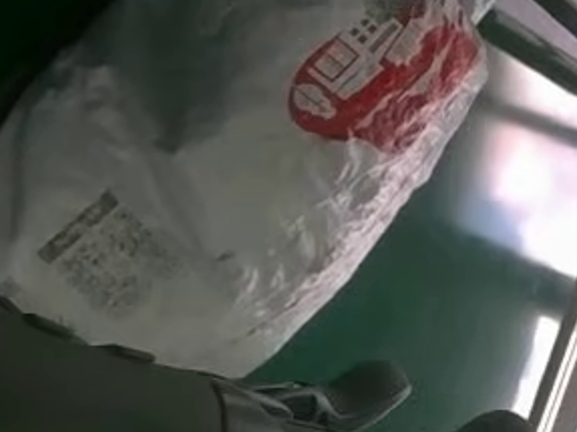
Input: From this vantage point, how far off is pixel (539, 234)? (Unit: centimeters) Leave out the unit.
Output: 81.7
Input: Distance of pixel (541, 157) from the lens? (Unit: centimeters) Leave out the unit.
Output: 77.6
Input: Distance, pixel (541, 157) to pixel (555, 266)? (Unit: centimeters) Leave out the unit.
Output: 14.6
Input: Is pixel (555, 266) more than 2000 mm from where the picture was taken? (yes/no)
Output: No.
